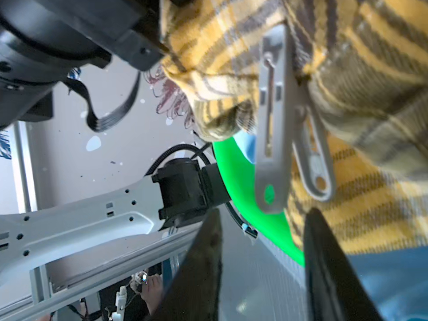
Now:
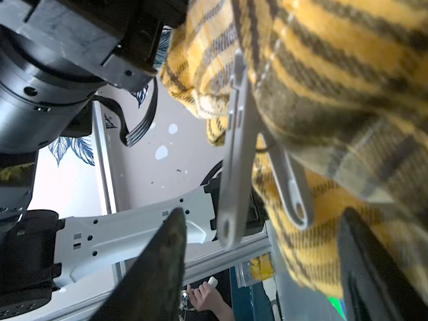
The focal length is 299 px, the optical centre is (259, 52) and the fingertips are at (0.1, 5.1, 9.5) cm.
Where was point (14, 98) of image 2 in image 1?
out of view
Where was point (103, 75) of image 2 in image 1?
[115, 52]
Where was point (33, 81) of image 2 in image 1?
[11, 55]
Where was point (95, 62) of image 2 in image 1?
[111, 37]
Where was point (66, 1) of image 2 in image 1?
out of view
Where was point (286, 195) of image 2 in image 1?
[305, 169]
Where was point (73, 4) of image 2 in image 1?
out of view
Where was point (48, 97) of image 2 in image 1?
[24, 74]
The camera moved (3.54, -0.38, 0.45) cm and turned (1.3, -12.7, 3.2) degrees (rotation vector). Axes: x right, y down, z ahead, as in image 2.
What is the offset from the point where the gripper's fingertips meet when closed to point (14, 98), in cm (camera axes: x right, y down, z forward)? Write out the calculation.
In image 1: out of view, so can't triangulate
Depth ≈ 14.6 cm
Right of the camera ≈ -12.0 cm
Down from the camera ≈ 2.1 cm
From the fingertips = (right, down, depth) - fingertips = (-12.0, 2.1, 14.6) - (0.1, 5.1, 9.5) = (-12.1, -3.0, 5.1) cm
If I closed now, would that point be between the fingertips? no
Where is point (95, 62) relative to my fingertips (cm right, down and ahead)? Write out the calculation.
In image 1: (111, 37)
Lens distortion: small
Corrected for the turn = (111, 37) rotated by (-1.3, 12.7, -3.2) degrees = (186, 51)
Disparity in x = 186 - 95 = 91 px
Pixels from centre = 186 - 259 = -73 px
Depth = (focal length × move right - pixels from centre × move ahead) / disparity = (299 × 3.54 - (-73) × 0.45) / 91 = (1058.46 - (-32.85)) / 91 = 1091.31 / 91 = 12.0 cm
Right of the camera = (x - centre x) × depth / focal length = (95 - 259) × 12.0 / 299 = -6.6 cm
Down from the camera = (y - centre y) × depth / focal length = (62 - 52) × 12.0 / 299 = 0.4 cm
From the fingertips = (right, down, depth) - fingertips = (-6.6, 0.4, 12.0) - (0.1, 5.1, 9.5) = (-6.7, -4.7, 2.5) cm
If I closed now, would that point be between the fingertips? no
